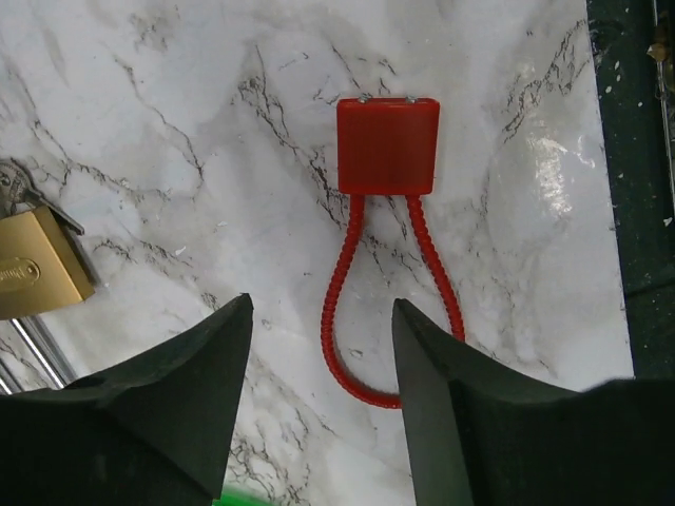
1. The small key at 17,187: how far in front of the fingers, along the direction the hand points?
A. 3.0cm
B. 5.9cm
B
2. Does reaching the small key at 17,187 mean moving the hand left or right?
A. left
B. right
A
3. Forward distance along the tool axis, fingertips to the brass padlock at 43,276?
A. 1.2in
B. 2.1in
A
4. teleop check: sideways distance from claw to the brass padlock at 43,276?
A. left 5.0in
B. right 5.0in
A
